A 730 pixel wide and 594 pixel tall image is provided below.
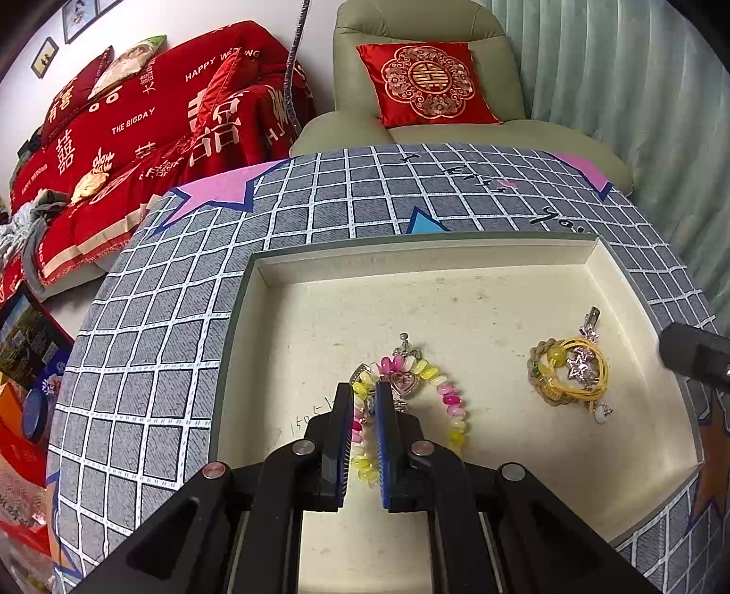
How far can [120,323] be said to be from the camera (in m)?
0.208

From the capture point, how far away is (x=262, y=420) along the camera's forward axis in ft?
0.484

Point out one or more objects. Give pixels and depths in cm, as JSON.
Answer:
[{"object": "grey grid tablecloth", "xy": [165, 362], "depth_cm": 17.8}, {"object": "shallow cream tray", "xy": [457, 258], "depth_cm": 20.6}, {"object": "red cushion", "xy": [424, 83], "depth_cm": 74.1}]

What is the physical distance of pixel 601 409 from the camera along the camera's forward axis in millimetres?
130

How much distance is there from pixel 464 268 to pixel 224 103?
788 millimetres

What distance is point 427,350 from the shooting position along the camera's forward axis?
0.560 ft

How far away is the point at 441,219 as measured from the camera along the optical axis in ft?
0.862

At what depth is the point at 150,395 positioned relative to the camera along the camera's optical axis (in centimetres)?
16.2

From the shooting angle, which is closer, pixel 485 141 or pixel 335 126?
pixel 335 126

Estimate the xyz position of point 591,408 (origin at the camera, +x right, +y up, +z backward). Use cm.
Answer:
(14.2, -6.6, -13.1)

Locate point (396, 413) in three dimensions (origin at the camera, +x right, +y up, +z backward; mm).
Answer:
(11, -41, -97)

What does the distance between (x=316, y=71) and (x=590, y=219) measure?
1.418 metres

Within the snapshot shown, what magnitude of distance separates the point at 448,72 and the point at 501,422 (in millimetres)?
1037

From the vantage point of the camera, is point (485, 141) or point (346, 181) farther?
point (485, 141)

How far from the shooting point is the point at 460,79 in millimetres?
739

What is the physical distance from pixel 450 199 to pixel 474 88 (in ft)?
2.717

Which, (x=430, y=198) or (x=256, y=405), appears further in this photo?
(x=430, y=198)

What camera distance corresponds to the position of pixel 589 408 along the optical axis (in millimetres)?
133
